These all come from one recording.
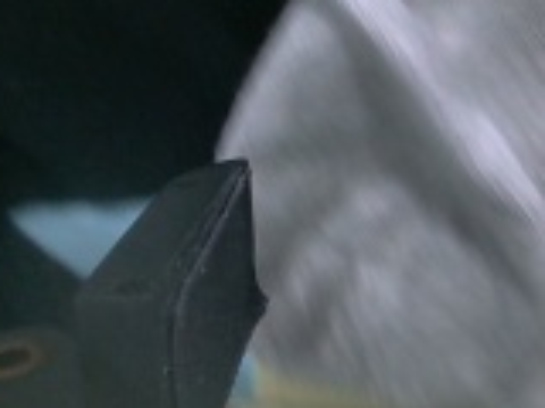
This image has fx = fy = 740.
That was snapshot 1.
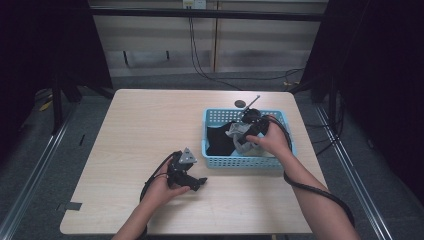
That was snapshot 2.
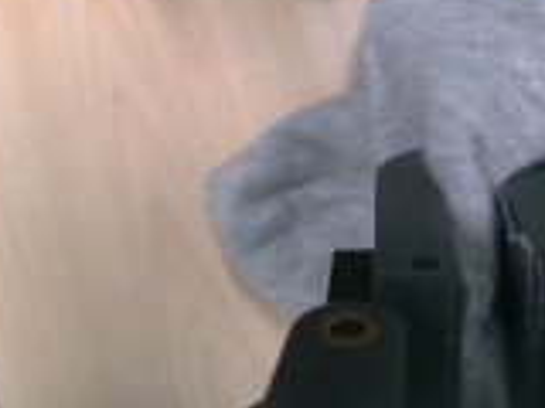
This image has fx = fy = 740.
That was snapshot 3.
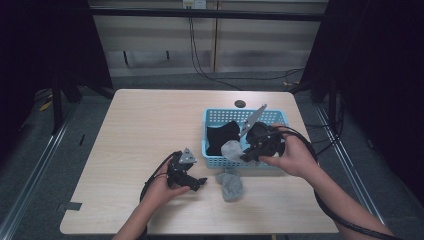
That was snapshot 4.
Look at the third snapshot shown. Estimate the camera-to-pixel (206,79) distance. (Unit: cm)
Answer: 26.6
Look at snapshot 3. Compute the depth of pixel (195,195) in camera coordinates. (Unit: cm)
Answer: 26.5
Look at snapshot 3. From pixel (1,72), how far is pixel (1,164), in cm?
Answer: 3.3
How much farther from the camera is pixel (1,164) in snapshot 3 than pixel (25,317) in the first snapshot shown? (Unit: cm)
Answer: 13.6
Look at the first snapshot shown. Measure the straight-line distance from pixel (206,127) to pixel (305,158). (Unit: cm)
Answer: 2.7
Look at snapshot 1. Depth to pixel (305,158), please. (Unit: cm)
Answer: 13.0
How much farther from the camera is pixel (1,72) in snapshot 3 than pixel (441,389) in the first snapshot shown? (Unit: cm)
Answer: 15.9
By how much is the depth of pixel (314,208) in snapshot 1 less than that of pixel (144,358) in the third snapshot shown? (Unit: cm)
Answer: 13.3
